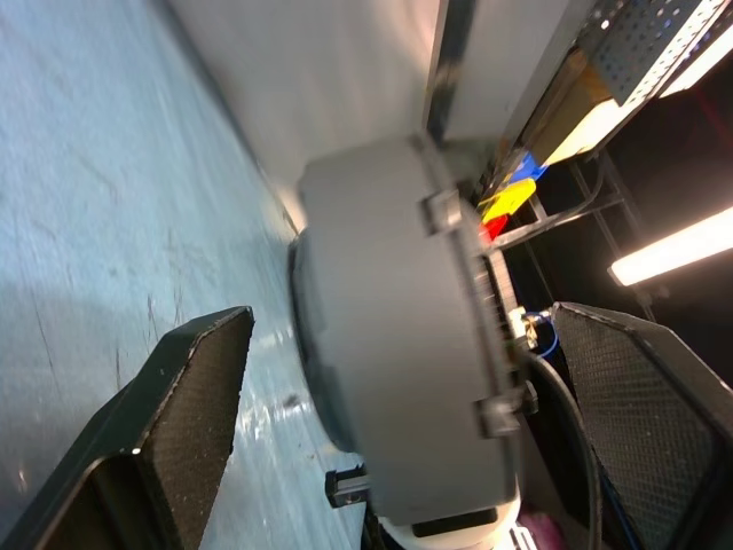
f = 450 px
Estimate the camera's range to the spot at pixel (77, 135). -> 19.8 centimetres
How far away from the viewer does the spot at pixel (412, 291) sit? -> 8.5 centimetres
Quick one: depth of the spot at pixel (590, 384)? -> 8.9 centimetres
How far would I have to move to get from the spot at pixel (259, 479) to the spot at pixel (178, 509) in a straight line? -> 21.3 centimetres
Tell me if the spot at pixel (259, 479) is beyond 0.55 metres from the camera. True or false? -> False
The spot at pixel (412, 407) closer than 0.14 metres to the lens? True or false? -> True
